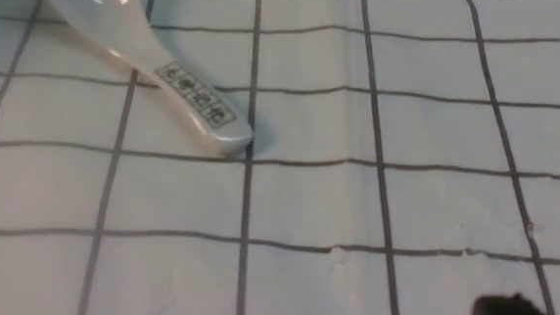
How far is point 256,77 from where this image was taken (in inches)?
14.00

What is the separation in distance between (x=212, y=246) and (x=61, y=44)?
126 mm

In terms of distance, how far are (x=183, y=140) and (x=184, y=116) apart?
0.013 m

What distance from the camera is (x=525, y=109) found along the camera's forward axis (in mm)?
350

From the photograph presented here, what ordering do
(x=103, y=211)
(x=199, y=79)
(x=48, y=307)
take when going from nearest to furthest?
(x=48, y=307) → (x=103, y=211) → (x=199, y=79)

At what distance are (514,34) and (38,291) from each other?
0.749 feet

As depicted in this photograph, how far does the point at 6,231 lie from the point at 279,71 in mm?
127

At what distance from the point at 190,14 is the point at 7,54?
0.079 meters

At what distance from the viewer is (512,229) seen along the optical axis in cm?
30.4

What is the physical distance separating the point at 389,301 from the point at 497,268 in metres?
0.040

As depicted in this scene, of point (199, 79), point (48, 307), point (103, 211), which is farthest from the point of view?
point (199, 79)

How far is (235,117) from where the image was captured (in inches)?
13.00

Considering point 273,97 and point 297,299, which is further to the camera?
point 273,97

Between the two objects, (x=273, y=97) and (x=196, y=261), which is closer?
(x=196, y=261)

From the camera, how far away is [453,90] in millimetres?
356

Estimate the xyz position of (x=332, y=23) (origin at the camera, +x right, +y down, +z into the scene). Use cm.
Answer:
(2.3, -5.8, 38.5)

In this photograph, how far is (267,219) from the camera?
0.301 metres

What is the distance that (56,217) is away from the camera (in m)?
0.297

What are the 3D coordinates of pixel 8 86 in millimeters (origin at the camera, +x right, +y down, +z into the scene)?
(-106, -28, 345)

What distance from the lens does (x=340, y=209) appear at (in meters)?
0.307

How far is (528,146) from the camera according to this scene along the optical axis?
1.099 ft

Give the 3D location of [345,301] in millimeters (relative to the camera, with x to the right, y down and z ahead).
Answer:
(20, 45, 279)
